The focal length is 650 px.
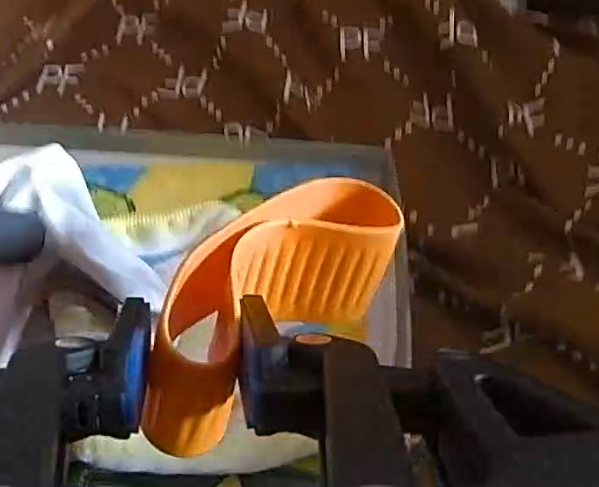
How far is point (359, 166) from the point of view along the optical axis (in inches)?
14.91

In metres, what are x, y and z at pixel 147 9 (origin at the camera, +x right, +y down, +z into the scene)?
(-0.117, -0.183, 0.478)

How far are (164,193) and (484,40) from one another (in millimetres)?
231

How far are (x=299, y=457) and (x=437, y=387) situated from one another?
122mm

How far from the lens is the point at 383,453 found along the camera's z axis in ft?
0.23

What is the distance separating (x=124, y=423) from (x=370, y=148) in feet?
0.98

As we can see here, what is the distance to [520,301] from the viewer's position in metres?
0.28

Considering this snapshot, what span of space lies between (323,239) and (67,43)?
0.38 meters

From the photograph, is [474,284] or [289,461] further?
[474,284]

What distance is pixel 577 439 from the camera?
0.07 meters

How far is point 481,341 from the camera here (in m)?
0.28

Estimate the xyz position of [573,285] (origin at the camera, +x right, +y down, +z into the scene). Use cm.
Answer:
(12.2, 2.1, 27.1)

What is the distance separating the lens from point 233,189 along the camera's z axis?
0.38m

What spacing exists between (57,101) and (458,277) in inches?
12.00

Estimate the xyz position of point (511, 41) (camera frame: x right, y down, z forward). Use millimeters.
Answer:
(143, -127, 400)

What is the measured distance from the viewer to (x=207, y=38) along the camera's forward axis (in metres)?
0.46

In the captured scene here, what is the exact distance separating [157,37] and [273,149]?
0.16 meters

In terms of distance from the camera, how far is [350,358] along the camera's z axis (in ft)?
0.31

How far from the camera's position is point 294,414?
9.7cm
